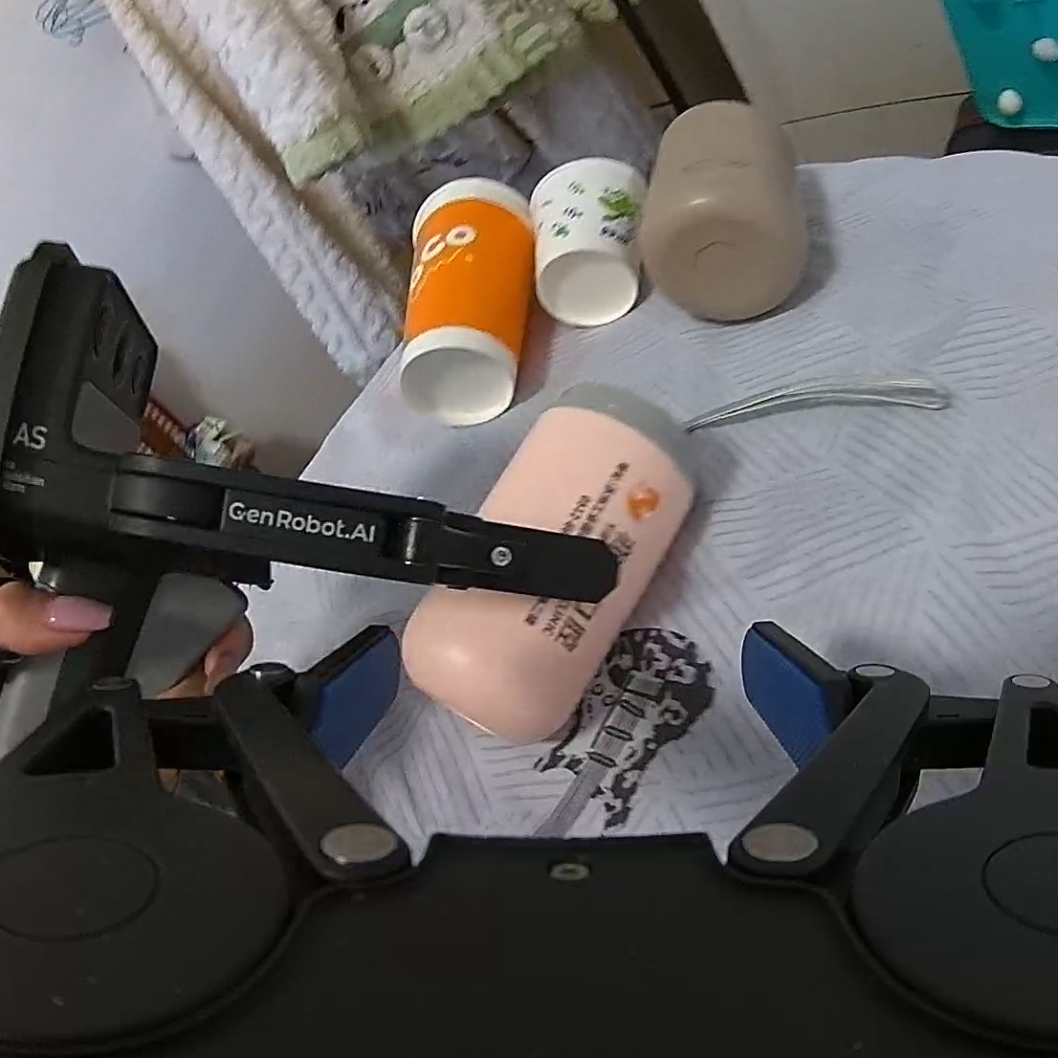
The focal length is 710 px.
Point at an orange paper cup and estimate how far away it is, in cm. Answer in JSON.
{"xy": [474, 231], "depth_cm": 37.8}
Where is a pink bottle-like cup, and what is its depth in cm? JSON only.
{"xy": [607, 468], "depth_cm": 20.1}
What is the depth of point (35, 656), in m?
0.149
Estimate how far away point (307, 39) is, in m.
0.574
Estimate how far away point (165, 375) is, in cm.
127.8
